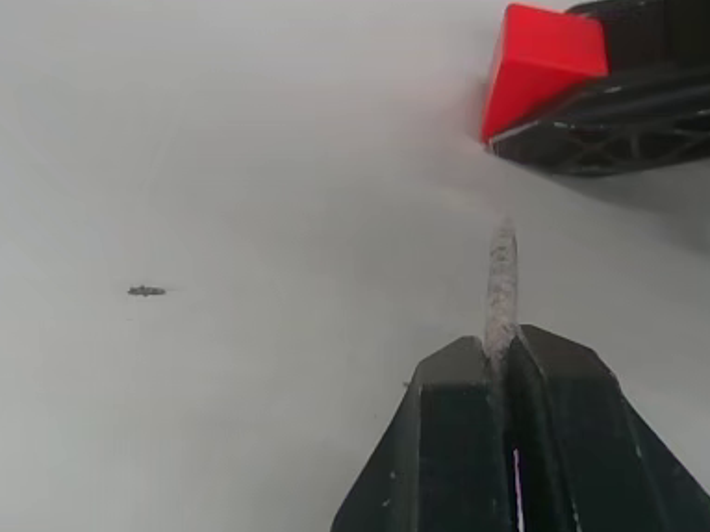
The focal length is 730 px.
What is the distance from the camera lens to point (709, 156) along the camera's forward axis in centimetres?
18.3

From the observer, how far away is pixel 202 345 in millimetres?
161

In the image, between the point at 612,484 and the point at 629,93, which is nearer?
the point at 612,484

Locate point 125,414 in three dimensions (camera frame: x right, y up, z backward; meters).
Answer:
(-0.045, -0.030, -0.150)

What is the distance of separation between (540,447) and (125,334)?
11.6 centimetres

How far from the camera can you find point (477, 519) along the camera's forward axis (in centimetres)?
6.0

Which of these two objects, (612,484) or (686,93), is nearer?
(612,484)

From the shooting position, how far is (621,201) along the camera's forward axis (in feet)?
0.658

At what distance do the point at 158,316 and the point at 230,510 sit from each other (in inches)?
1.92

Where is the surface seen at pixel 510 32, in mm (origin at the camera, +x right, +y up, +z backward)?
(41, 61, -191)

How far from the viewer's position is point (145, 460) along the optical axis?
143mm

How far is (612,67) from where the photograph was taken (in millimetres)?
193

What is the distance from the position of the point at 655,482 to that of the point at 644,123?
136 millimetres

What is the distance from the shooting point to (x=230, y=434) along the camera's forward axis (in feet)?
0.484

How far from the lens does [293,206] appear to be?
18.9 cm

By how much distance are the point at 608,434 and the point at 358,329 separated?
105 millimetres
